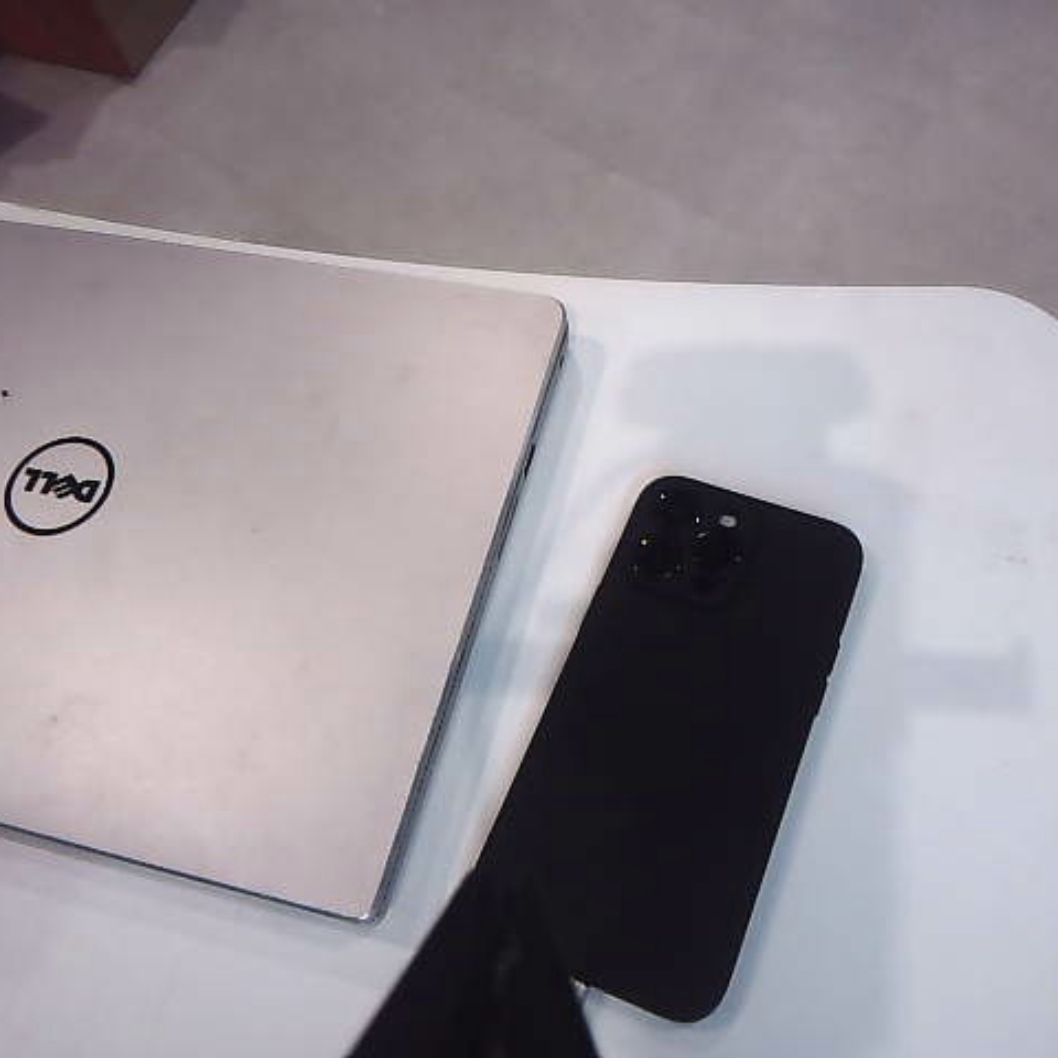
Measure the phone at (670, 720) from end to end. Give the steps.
Real size ≈ 16.2 cm
Edge pixels: (583, 982), (745, 497)
Apparent size = √((745 - 583)² + (982 - 497)²) = 511 px
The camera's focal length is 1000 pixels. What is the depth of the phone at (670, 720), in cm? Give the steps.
Distance = focal length × real size / apparent size = 1000 × 16.2 / 511 = 31.7 cm
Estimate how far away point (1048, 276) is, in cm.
122.7
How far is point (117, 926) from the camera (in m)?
0.31
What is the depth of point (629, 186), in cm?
135.7
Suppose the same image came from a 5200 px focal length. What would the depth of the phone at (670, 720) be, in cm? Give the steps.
Distance = focal length × real size / apparent size = 5200 × 16.2 / 511 = 164.9 cm
